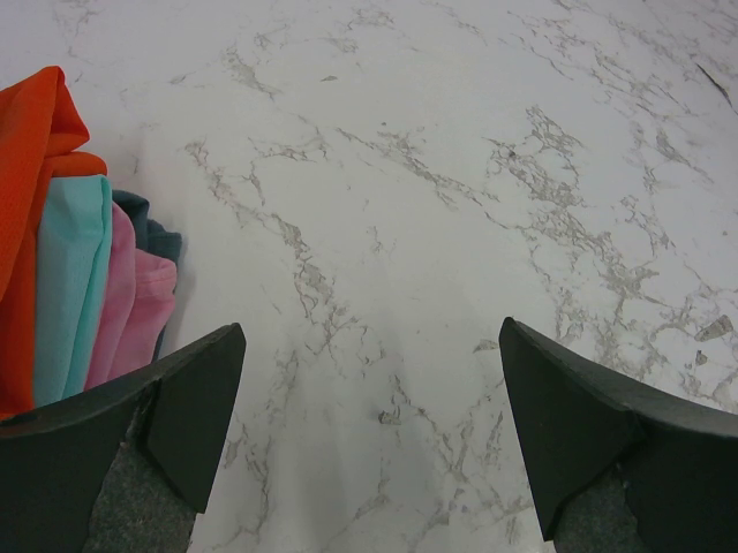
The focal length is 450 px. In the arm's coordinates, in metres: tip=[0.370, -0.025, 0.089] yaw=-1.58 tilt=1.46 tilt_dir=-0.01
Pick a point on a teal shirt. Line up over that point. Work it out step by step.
Teal shirt: at (75, 230)
Going straight down, the gripper lands at: (371, 406)
Offset right in the image: about -0.115 m
Offset up in the image: about 0.044 m
Image right, in the arm's axes = (cos(yaw), sin(yaw)) = (cos(-1.58), sin(-1.58)) = (-0.009, -1.000)
Image up, in the arm's axes = (-sin(yaw), cos(yaw)) = (1.000, -0.009)
Move = offset right * image right + offset up * image up = -0.115 * (-0.009, -1.000) + 0.044 * (1.000, -0.009) = (0.045, 0.115) m
Target = tip + move = (0.370, -0.025) + (0.045, 0.115) = (0.415, 0.090) m
Distance to move = sqrt(0.045^2 + 0.115^2) = 0.123 m
Lined up before moving (within 0.02 m)? 0.123 >= 0.02, so no
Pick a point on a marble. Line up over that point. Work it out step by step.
Marble: at (388, 177)
Going straight down, the gripper lands at: (371, 406)
Offset right in the image: about 0.010 m
Offset up in the image: about 0.143 m
Image right, in the arm's axes = (cos(yaw), sin(yaw)) = (cos(-1.58), sin(-1.58)) = (-0.009, -1.000)
Image up, in the arm's axes = (-sin(yaw), cos(yaw)) = (1.000, -0.009)
Move = offset right * image right + offset up * image up = 0.010 * (-0.009, -1.000) + 0.143 * (1.000, -0.009) = (0.143, -0.011) m
Target = tip + move = (0.370, -0.025) + (0.143, -0.011) = (0.513, -0.036) m
Distance to move = sqrt(0.143^2 + (-0.011)^2) = 0.143 m
Lined up before moving (within 0.02 m)? 0.143 >= 0.02, so no
